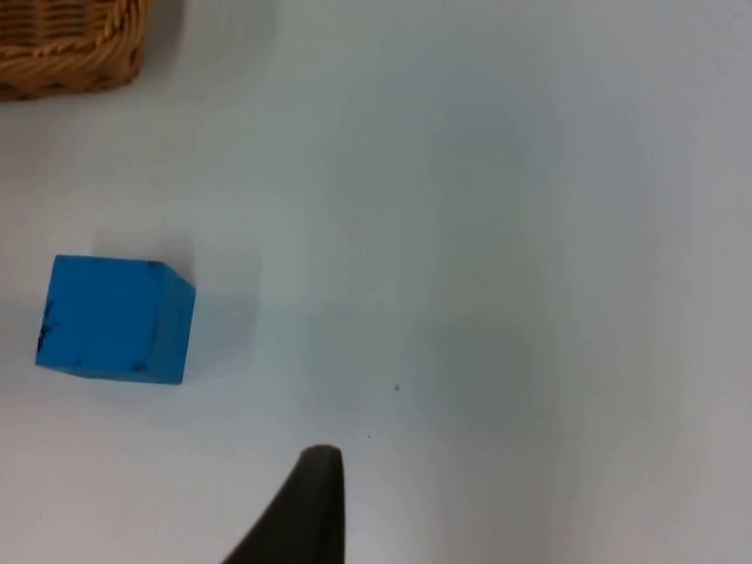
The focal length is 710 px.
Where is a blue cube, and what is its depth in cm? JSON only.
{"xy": [111, 321], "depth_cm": 30.7}
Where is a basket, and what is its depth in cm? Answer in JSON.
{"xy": [72, 52], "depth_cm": 31.9}
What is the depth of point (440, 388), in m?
0.34
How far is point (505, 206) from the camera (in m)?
0.36
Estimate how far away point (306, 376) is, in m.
0.35
